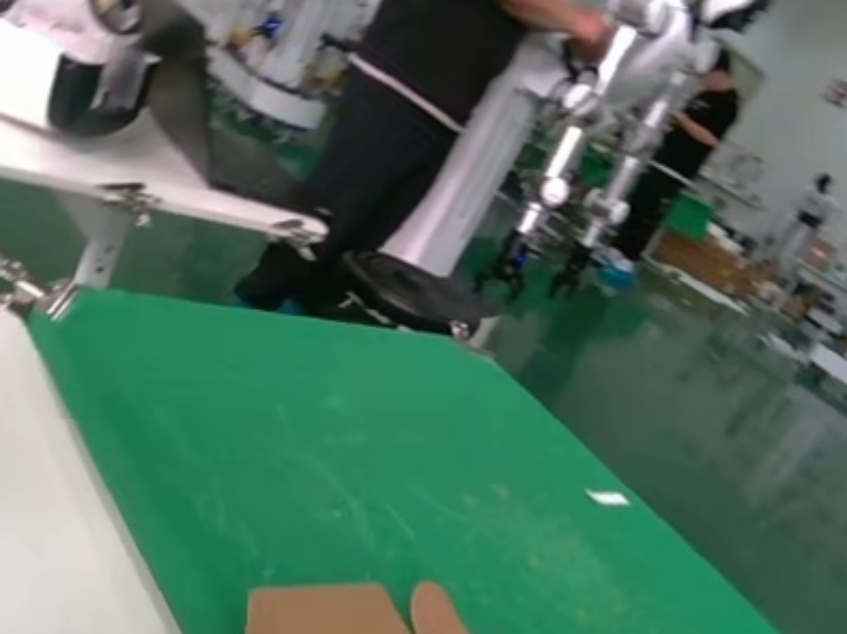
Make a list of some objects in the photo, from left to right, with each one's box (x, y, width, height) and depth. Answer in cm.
brown cardboard box: [654, 232, 98, 65], 553.3 cm
white humanoid robot: [767, 174, 74, 105], 530.1 cm
brown cardboard box: [802, 239, 34, 32], 528.2 cm

